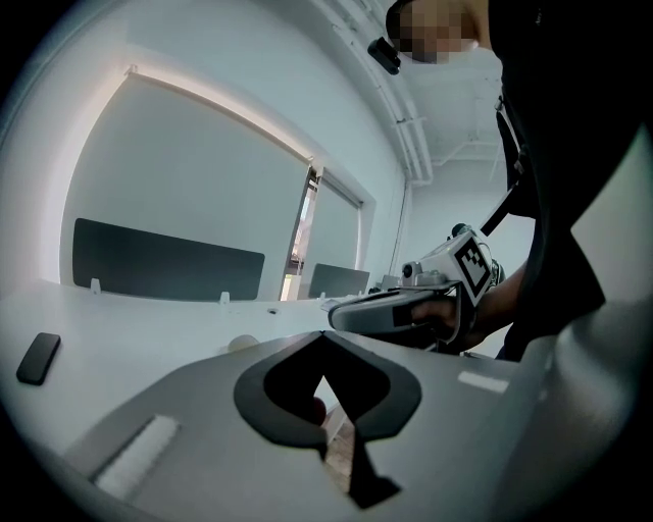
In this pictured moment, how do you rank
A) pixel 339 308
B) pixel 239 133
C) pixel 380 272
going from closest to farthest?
pixel 339 308
pixel 239 133
pixel 380 272

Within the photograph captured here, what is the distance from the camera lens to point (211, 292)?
0.550 metres

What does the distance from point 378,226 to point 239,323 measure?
1.646 m

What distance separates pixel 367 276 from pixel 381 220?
0.733 m

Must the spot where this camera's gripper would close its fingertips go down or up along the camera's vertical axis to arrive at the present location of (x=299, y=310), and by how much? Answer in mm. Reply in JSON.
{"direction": "down", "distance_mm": 219}

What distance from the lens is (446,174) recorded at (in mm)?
2088

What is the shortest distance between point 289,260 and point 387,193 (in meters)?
1.523

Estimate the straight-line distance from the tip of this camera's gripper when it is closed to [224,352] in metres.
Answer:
0.409

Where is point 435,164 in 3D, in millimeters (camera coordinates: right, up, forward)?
(1901, 1622, 2071)

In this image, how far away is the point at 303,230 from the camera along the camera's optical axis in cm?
123.3

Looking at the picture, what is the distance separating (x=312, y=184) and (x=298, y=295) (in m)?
0.938

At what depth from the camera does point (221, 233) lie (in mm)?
713

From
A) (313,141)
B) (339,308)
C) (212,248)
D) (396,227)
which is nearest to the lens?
(339,308)

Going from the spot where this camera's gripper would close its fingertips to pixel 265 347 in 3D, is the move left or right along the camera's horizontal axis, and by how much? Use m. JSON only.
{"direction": "left", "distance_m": 0.043}

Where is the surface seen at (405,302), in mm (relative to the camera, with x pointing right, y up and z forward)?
(73, -40, 128)

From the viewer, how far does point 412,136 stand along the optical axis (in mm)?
1563

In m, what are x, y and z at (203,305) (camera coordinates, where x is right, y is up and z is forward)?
(-0.488, -0.189, 0.514)

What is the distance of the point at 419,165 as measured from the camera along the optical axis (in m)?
1.997

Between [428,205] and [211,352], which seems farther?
[428,205]

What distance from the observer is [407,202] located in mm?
2401

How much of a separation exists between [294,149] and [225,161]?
479mm

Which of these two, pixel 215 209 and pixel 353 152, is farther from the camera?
pixel 353 152

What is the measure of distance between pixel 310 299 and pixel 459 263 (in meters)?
0.932

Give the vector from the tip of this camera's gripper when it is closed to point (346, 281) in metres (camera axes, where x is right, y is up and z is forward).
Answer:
(0.169, -0.137, 1.125)

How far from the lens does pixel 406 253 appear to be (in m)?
2.435

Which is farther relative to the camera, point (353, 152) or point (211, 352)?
point (353, 152)

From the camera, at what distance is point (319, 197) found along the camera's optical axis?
1.220 meters
